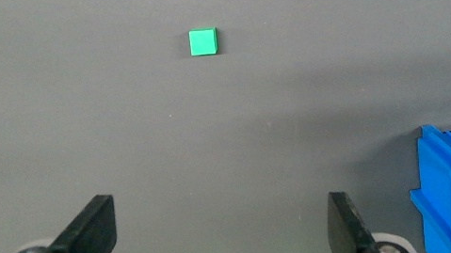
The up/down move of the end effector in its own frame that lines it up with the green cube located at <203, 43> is 8.3 centimeters up.
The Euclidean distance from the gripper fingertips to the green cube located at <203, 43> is 38.3 centimeters.
